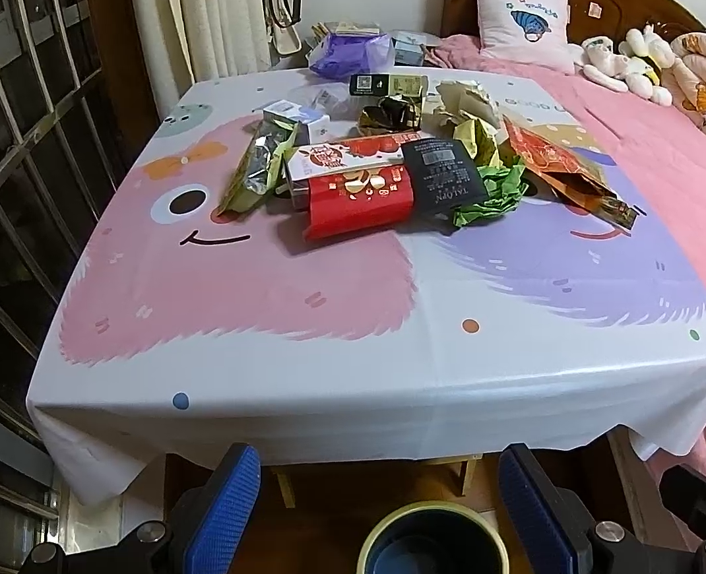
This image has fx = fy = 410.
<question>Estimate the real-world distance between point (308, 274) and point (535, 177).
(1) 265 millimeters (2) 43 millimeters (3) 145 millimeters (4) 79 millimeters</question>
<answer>(1)</answer>
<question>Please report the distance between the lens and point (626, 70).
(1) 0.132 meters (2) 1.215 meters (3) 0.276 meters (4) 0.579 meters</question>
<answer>(2)</answer>
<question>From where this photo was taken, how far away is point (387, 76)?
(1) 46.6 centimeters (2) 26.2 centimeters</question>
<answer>(1)</answer>
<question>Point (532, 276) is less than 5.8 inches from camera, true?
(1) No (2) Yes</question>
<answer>(1)</answer>
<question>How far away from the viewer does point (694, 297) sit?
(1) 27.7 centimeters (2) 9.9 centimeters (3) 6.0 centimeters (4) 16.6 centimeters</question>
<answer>(1)</answer>
